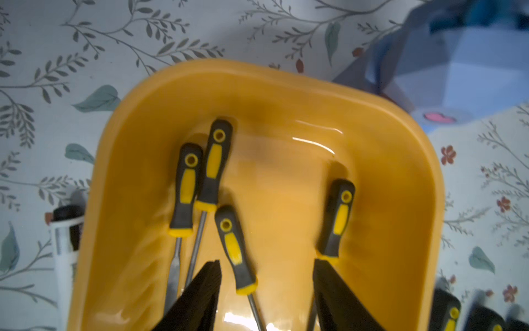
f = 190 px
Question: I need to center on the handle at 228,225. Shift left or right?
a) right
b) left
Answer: b) left

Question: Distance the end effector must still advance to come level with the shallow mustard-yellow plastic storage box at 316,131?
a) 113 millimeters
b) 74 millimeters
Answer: b) 74 millimeters

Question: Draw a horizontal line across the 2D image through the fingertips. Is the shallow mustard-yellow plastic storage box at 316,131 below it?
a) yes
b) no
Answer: b) no

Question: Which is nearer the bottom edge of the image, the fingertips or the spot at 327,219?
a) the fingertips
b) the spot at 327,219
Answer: a) the fingertips

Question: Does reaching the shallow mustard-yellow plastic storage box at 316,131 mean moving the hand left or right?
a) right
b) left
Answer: a) right

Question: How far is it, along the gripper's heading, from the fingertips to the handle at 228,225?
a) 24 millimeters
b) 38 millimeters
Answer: b) 38 millimeters

